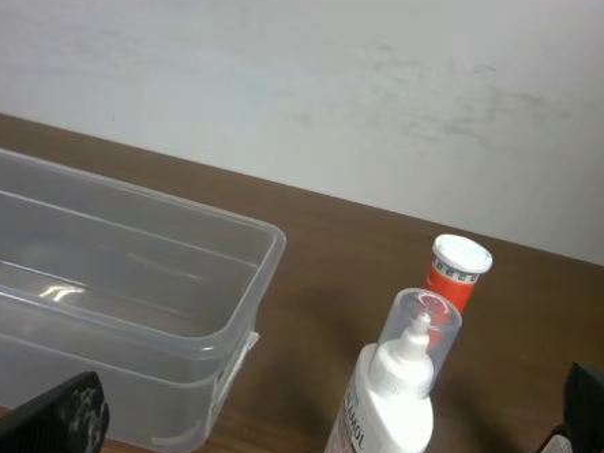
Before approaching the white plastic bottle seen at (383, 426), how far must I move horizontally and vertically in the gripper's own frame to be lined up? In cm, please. right 2.8, down 8.5
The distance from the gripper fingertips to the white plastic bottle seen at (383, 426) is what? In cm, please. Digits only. 11.3
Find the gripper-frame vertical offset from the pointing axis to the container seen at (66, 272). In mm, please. down 104
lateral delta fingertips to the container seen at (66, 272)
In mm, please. left 205
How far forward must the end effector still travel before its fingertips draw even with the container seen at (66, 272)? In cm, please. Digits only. 23.7
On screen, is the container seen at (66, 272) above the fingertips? yes
